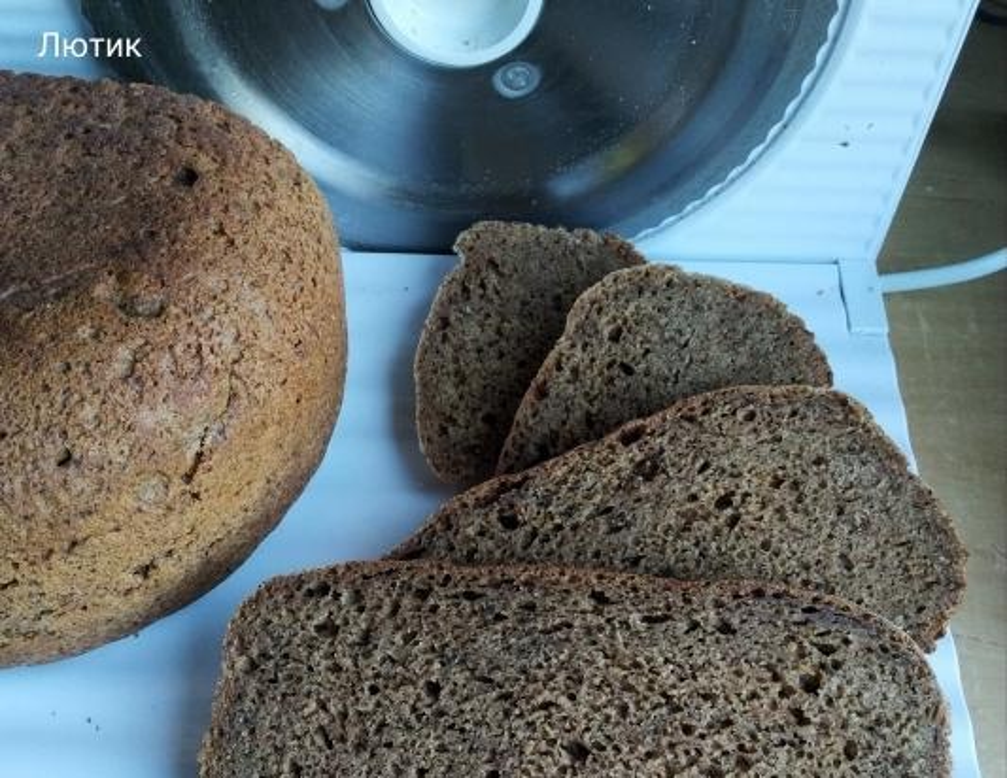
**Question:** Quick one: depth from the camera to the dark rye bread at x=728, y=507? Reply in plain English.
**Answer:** Close to 0.445 m.

